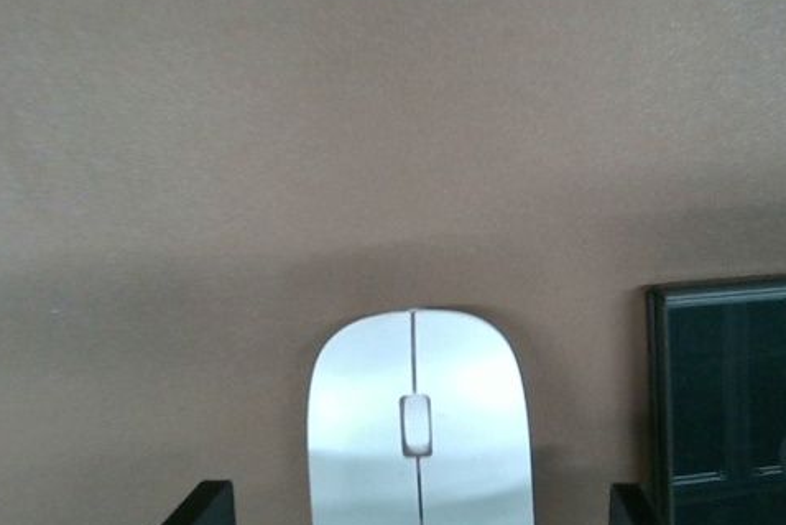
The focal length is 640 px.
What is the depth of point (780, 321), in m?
0.163
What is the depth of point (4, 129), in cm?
17.0
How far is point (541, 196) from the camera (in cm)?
17.2
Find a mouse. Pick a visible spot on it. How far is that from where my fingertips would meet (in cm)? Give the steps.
Where the fingertips would meet: pixel (422, 519), depth ≈ 16.4 cm
Mouse: pixel (418, 423), depth ≈ 15.9 cm
Forward = object depth - fingertip depth = 15.9 - 16.4 = -0.5 cm
Right of the fingertips ≈ -0.1 cm
Down from the fingertips ≈ -2.6 cm
Straight-line distance = sqrt(forward^2 + right^2 + down^2) = sqrt((-0.5)^2 + (-0.1)^2 + (-2.6)^2) = 2.6 cm
